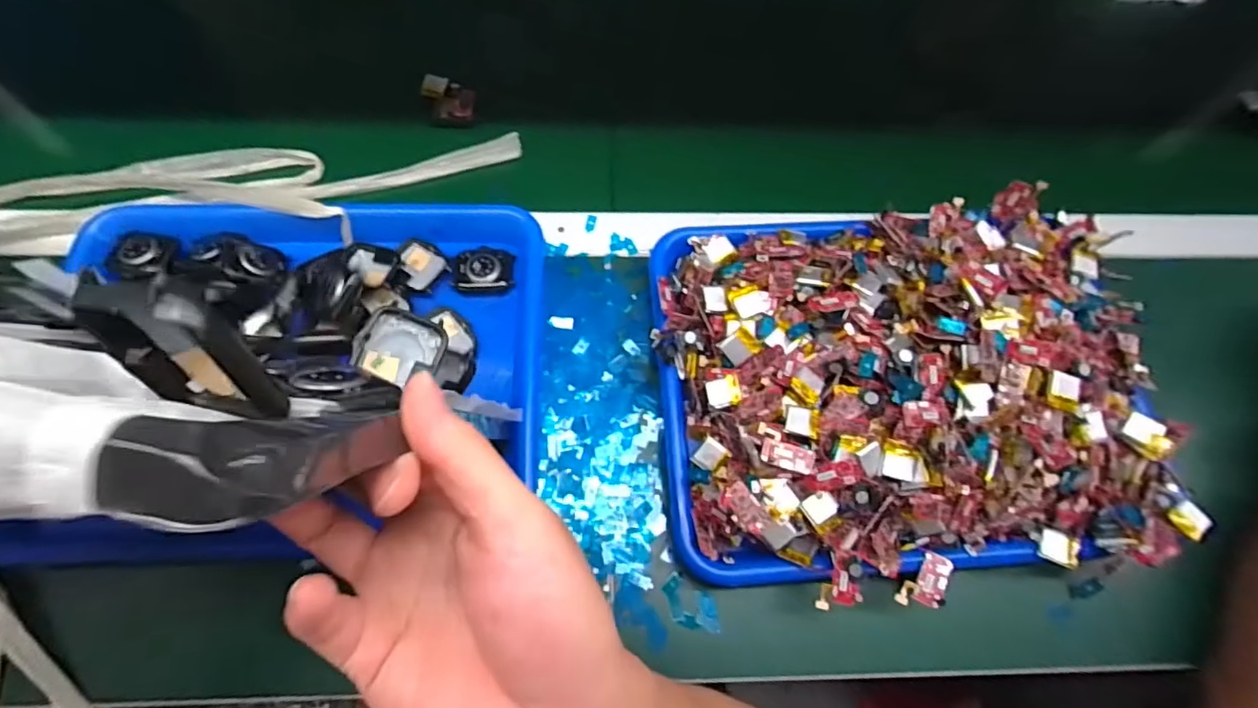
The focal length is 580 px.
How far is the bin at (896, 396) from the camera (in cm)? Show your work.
Opposite edges: (666, 427), (1182, 427)
Physical size ~ 34.6 cm
Apparent size = 1182 - 666 = 516 px
Depth = focal length * physical size / apparent size = 580 * 34.6 / 516 = 38.9 cm
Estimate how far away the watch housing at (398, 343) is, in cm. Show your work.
Opposite edges: (356, 334), (437, 371)
Physical size ~ 4.3 cm
Apparent size = sqrt((437 - 356)**2 + (371 - 334)**2) = 89 px
Depth = focal length * physical size / apparent size = 580 * 4.3 / 89 = 28.0 cm
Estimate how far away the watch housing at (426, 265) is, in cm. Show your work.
Opposite edges: (420, 241), (420, 292)
Physical size ~ 3.9 cm
Apparent size = 292 - 241 = 51 px
Depth = focal length * physical size / apparent size = 580 * 3.9 / 51 = 44.4 cm
